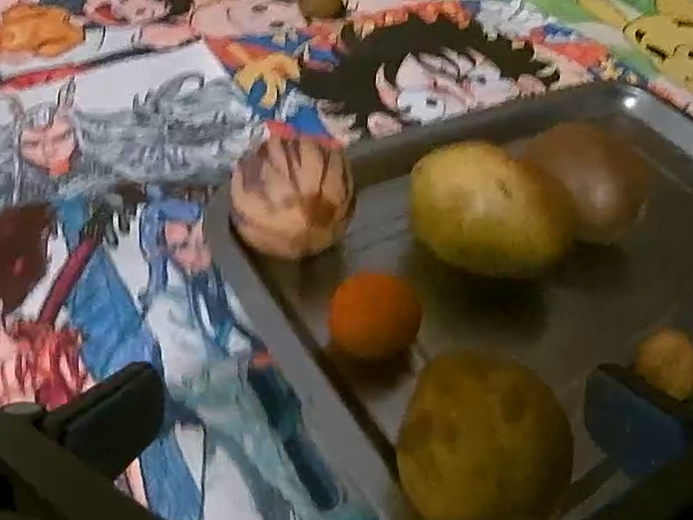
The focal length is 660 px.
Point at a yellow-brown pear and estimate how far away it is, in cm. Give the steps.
Pixel: (489, 207)
Opposite edges: (408, 195), (576, 227)
Apparent size = sqrt((576 - 408)^2 + (227 - 195)^2) = 171 px
Real size: about 7.0 cm
Depth = focal length * real size / apparent size = 660 * 7.0 / 171 = 27.0 cm
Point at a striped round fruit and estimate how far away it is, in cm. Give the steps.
Pixel: (290, 184)
Opposite edges: (272, 260), (310, 136)
Apparent size = sqrt((310 - 272)^2 + (260 - 136)^2) = 130 px
Real size: about 5.1 cm
Depth = focal length * real size / apparent size = 660 * 5.1 / 130 = 25.9 cm
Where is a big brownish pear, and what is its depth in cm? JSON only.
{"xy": [485, 447], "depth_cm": 16.3}
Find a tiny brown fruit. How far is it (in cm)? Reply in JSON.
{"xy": [667, 362], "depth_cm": 22.6}
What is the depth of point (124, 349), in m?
0.228
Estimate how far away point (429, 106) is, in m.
0.378
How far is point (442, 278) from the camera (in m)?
0.278
